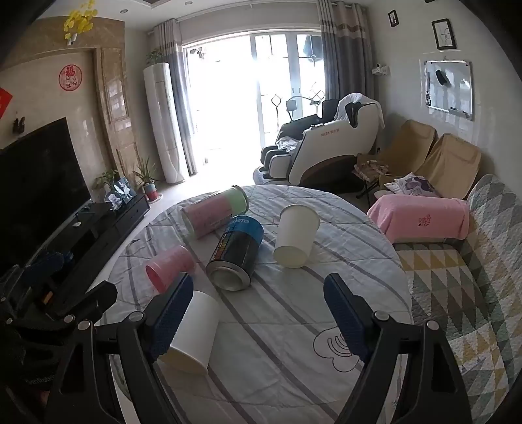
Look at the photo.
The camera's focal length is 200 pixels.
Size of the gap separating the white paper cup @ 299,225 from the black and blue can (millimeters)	24
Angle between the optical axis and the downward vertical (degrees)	59
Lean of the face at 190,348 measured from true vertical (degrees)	37
